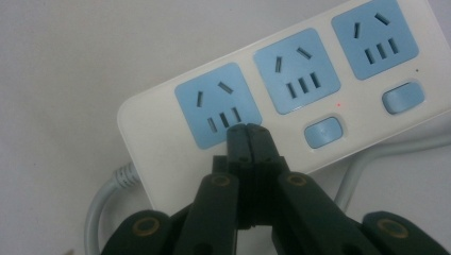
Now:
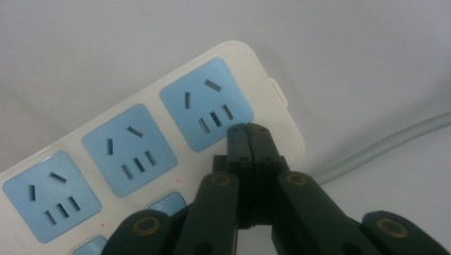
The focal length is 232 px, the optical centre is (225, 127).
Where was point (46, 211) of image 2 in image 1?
[209, 119]
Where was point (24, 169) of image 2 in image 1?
[196, 76]
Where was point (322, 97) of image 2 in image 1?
out of view
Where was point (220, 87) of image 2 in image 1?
[389, 21]
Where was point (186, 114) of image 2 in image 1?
[354, 42]
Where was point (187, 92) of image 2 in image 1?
[357, 23]
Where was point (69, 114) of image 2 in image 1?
[213, 46]
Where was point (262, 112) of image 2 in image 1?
[427, 49]
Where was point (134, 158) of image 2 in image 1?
[299, 78]
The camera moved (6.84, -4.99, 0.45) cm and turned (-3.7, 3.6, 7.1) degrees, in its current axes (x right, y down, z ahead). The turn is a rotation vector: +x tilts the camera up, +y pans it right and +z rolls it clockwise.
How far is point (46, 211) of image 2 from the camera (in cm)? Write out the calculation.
In image 1: (209, 119)
Lens distortion: small
With the camera's turn undone = (209, 119) rotated by (3.7, -3.6, -7.1) degrees = (192, 107)
Disparity in x = 192 - 46 = 146 px
Pixels from centre = 192 - 225 = -33 px
Depth = (focal length * move right - pixels from centre * move ahead) / disparity = (232 * 6.84 - (-33) * 0.45) / 146 = (1586.88 - (-14.85)) / 146 = 1601.73 / 146 = 11.0 cm
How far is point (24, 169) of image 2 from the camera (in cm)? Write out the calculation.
In image 1: (196, 76)
Lens distortion: small
With the camera's turn undone = (196, 76) rotated by (3.7, -3.6, -7.1) degrees = (173, 64)
Disparity in x = 173 - 24 = 149 px
Pixels from centre = 173 - 225 = -52 px
Depth = (focal length * move right - pixels from centre * move ahead) / disparity = (232 * 6.84 - (-52) * 0.45) / 149 = (1586.88 - (-23.4)) / 149 = 1610.28 / 149 = 10.8 cm
